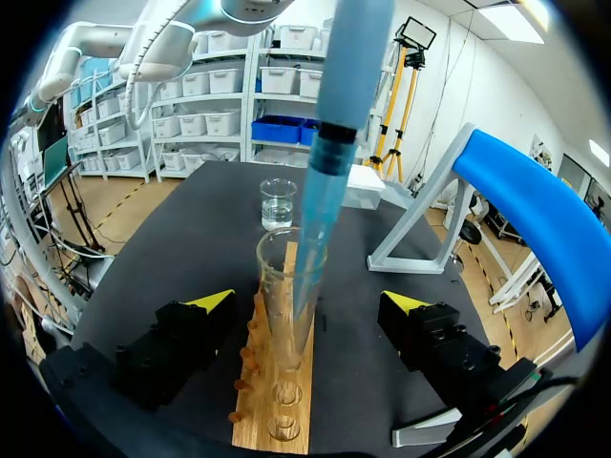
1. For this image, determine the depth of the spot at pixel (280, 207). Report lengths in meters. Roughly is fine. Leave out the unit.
0.3
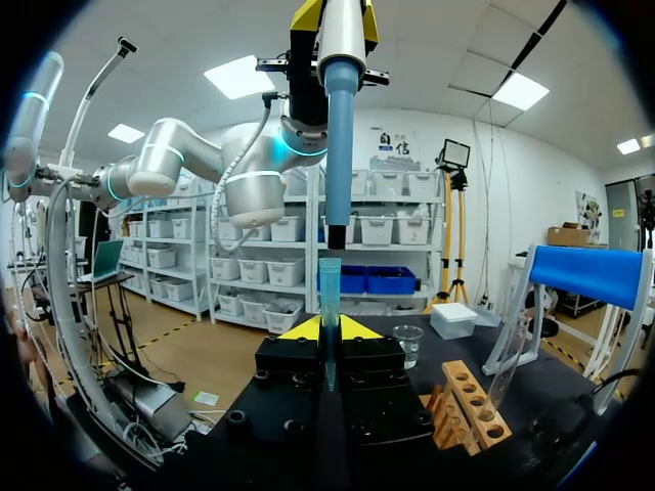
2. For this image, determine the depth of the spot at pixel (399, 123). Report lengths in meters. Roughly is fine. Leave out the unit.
2.3
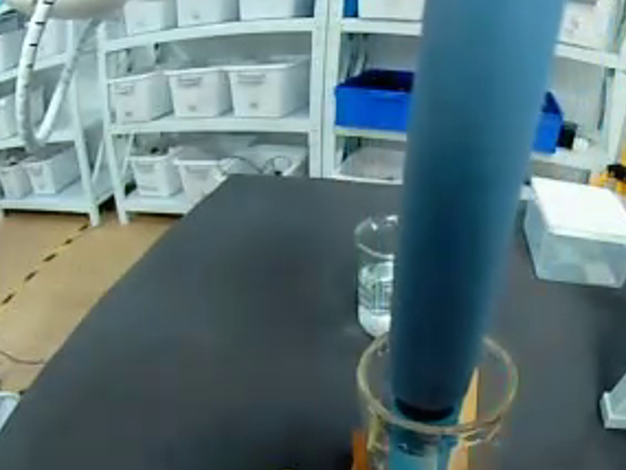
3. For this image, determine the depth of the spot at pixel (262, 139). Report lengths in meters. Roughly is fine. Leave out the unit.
2.3
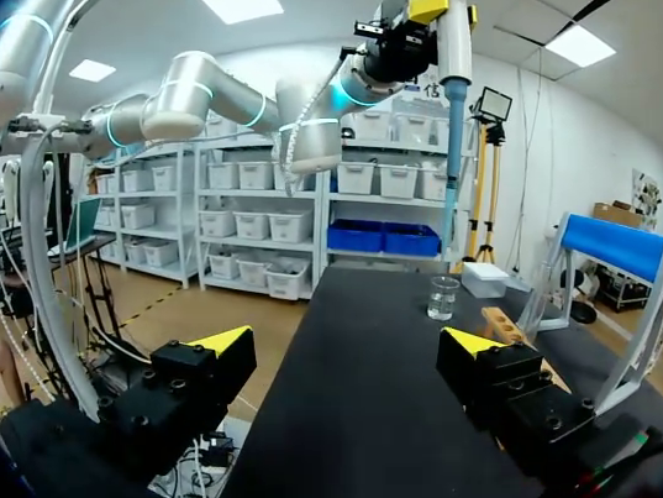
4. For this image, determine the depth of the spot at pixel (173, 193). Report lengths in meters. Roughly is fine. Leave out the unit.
2.1
